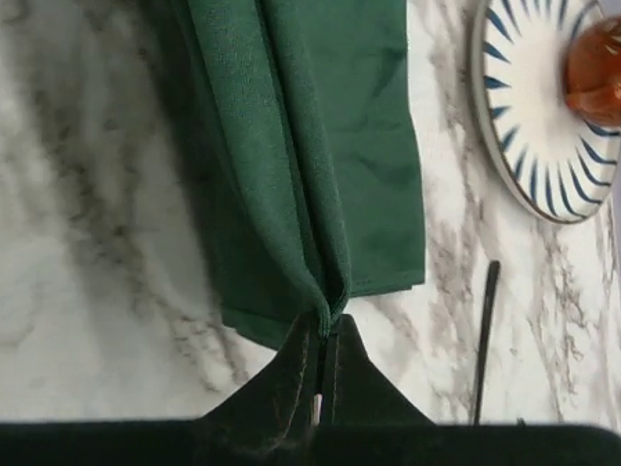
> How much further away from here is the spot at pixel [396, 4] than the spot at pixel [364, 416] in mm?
226
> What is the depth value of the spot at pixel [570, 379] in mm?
422
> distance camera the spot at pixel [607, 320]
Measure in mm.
465
